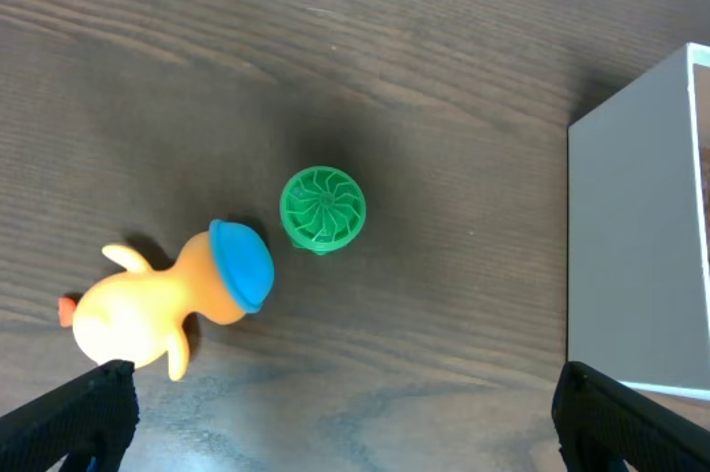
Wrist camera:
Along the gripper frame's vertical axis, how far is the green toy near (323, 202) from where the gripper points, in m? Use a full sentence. The up/down offset of the green toy near (323, 202) from the tool axis, in the gripper's own frame, is 0.028 metres down.
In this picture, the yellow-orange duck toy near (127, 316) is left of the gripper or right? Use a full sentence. In this image, the yellow-orange duck toy near (127, 316) sits on the gripper's left.
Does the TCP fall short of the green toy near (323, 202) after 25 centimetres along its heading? no
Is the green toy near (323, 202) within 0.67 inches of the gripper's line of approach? no
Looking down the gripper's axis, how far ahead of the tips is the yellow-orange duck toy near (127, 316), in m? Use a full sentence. Only counting the approach direction, the yellow-orange duck toy near (127, 316) is forward of the fingertip plane by 0.099 metres.
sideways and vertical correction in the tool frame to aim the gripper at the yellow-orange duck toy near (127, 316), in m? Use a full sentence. The alignment correction needed for the yellow-orange duck toy near (127, 316) in the end effector's frame is 0.101 metres to the left and 0.057 metres down.
